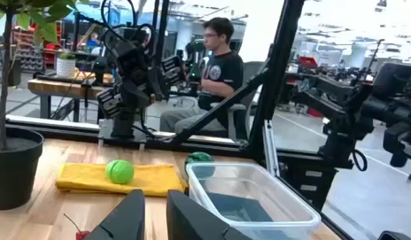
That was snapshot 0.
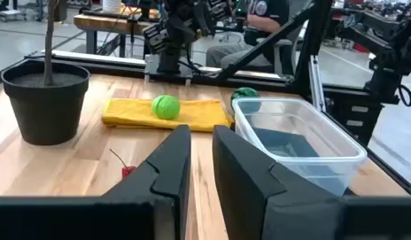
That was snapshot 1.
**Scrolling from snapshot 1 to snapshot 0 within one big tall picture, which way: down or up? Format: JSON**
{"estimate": "up"}

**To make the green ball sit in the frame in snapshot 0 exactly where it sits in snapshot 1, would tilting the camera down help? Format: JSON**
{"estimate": "yes"}

